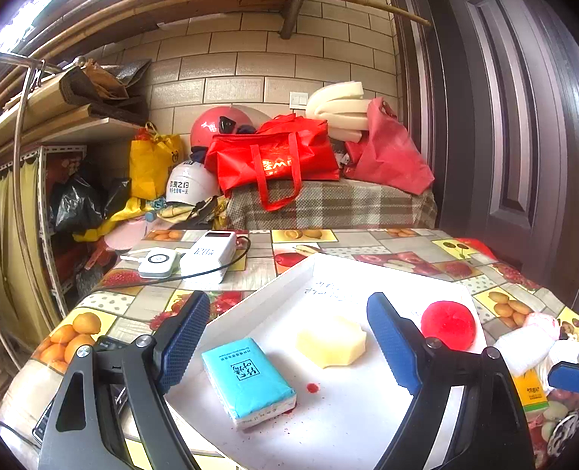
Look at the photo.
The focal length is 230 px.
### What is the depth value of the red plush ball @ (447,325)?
Approximately 0.181 m

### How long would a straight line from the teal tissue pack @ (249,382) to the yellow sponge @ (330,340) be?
Approximately 0.087 m

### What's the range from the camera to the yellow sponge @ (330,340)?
Approximately 0.198 m

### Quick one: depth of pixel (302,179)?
Approximately 0.695 m

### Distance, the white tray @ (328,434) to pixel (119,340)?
Approximately 0.230 m

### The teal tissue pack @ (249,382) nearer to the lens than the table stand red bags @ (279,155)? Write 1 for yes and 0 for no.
1

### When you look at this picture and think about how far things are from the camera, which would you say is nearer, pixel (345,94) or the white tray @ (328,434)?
The white tray @ (328,434)

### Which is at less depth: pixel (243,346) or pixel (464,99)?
Pixel (243,346)

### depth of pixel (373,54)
Approximately 0.882 m

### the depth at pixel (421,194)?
Approximately 0.694 m

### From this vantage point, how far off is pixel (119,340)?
Approximately 0.188 m

